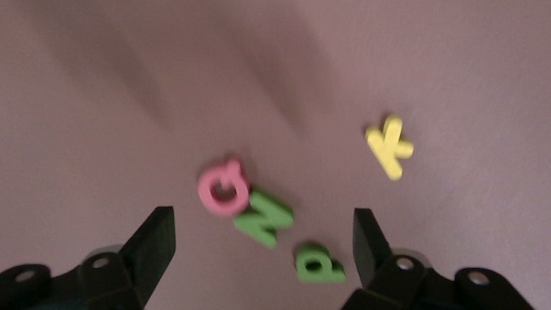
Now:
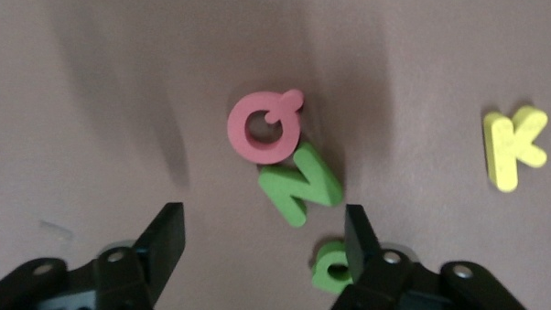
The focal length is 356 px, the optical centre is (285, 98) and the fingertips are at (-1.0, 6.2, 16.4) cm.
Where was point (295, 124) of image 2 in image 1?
[242, 182]
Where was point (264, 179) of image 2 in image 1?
[238, 223]
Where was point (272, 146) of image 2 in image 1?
[233, 201]
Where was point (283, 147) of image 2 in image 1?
[240, 199]
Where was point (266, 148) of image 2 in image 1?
[230, 204]
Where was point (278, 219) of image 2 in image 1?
[257, 245]
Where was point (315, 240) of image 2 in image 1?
[290, 249]
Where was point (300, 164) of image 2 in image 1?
[257, 206]
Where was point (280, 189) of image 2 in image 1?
[251, 226]
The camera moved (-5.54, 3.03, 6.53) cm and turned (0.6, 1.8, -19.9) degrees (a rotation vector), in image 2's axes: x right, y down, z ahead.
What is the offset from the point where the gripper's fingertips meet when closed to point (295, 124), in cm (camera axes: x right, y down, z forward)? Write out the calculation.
Same point in image 1: (242, 182)
Lens distortion: small
Corrected for the turn = (242, 182) rotated by (-0.6, -1.8, 19.9) degrees = (204, 165)
Shift in x = 204 - 295 = -91 px
Pixels from centre = 204 - 285 = -81 px
Depth = (focal length * move right - pixels from centre * move ahead) / shift = (356 * (-5.54) - (-81) * 6.53) / (-91) = (-1972.24 - (-528.93)) / (-91) = -1443.31 / (-91) = 15.9 cm
Right of the camera = (x - centre x) * depth / focal length = (295 - 285) * 15.9 / 356 = 0.4 cm
Down from the camera = (y - centre y) * depth / focal length = (124 - 98) * 15.9 / 356 = 1.2 cm
From the fingertips = (right, down, depth) - fingertips = (0.4, 1.2, 15.9) - (-1.0, 6.2, 16.4) = (1.4, -5.0, -0.5) cm
Between the fingers? no
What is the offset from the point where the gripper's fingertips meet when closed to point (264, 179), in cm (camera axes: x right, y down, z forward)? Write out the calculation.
Same point in image 1: (238, 223)
Lens distortion: small
Corrected for the turn = (238, 223) rotated by (-0.6, -1.8, 19.9) degrees = (186, 202)
Shift in x = 186 - 264 = -78 px
Pixels from centre = 186 - 285 = -99 px
Depth = (focal length * move right - pixels from centre * move ahead) / shift = (356 * (-5.54) - (-99) * 6.53) / (-78) = (-1972.24 - (-646.47)) / (-78) = -1325.77 / (-78) = 17.0 cm
Right of the camera = (x - centre x) * depth / focal length = (264 - 285) * 17.0 / 356 = -1.0 cm
Down from the camera = (y - centre y) * depth / focal length = (179 - 98) * 17.0 / 356 = 3.9 cm
From the fingertips = (right, down, depth) - fingertips = (-1.0, 3.9, 17.0) - (-1.0, 6.2, 16.4) = (0.0, -2.3, 0.6) cm
Between the fingers? no
